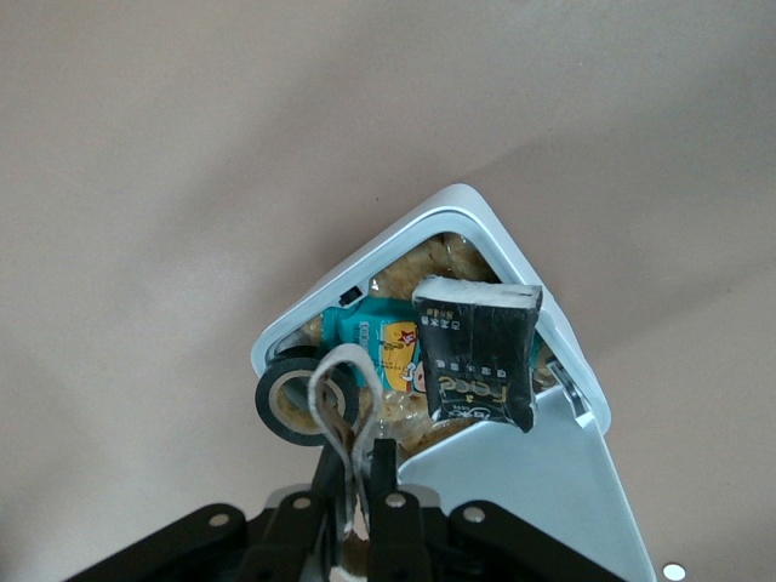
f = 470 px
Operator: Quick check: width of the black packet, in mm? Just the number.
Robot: 48
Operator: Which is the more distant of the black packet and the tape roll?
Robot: tape roll
